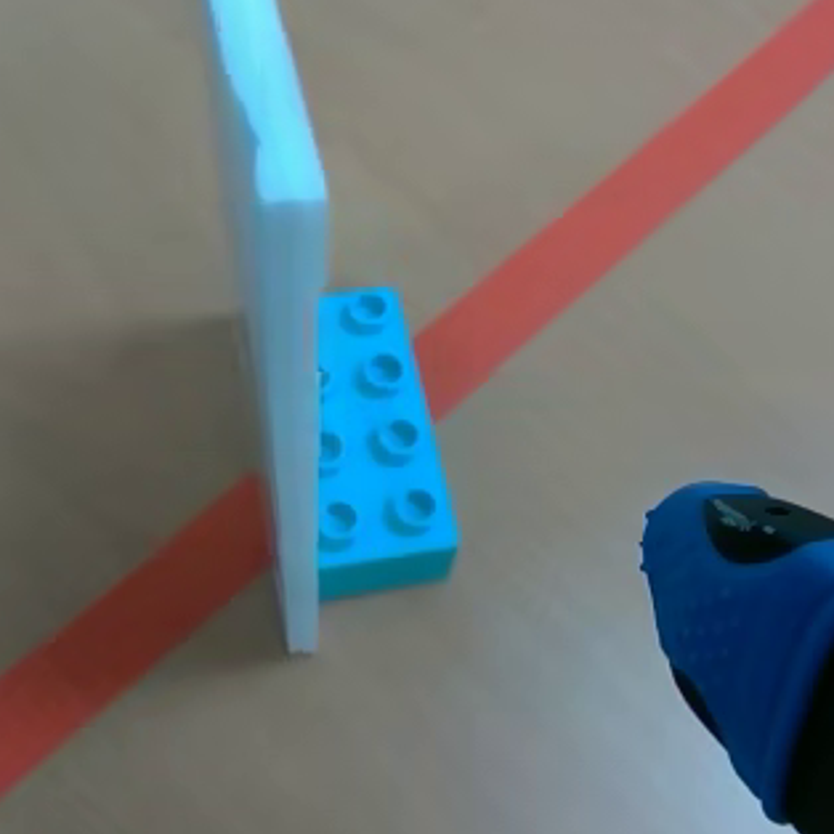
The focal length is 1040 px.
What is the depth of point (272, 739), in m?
0.218
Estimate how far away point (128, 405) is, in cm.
25.1
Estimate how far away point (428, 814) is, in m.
0.210
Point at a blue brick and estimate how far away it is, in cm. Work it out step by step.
Location: (389, 524)
Opposite edges: (387, 290), (387, 588)
Size in pixels = 588 - 290 = 298 px
True size ~ 6.5 cm
Depth = focal length * true size / size in pixels = 1040 * 6.5 / 298 = 22.7 cm
